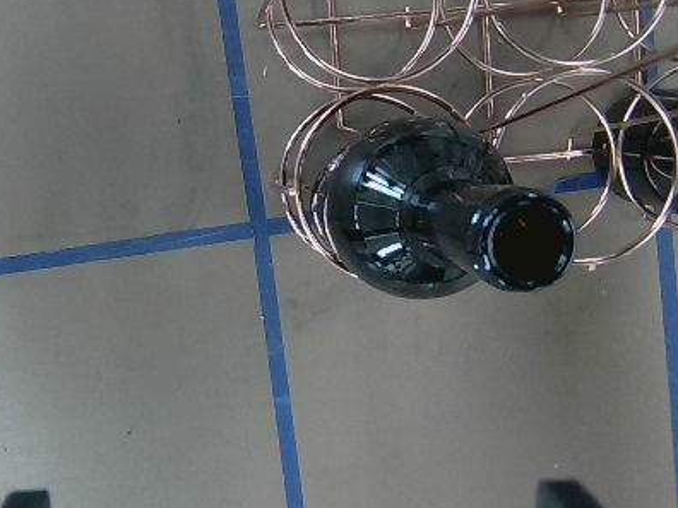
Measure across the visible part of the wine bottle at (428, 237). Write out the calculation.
Actual size ~ 6.7 cm
Endpoints: (384, 290), (499, 154)
Size in pixels = sqrt((499 - 384)**2 + (290 - 154)**2) = 178 px
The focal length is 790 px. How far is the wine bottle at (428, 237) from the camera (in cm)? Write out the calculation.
Depth = focal length * actual size / size in pixels = 790 * 6.7 / 178 = 29.7 cm
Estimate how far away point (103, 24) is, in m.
0.445
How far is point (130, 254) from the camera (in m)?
0.458
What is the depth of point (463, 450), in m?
0.475
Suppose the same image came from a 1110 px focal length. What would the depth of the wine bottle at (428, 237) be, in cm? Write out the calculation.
Depth = focal length * actual size / size in pixels = 1110 * 6.7 / 178 = 41.8 cm
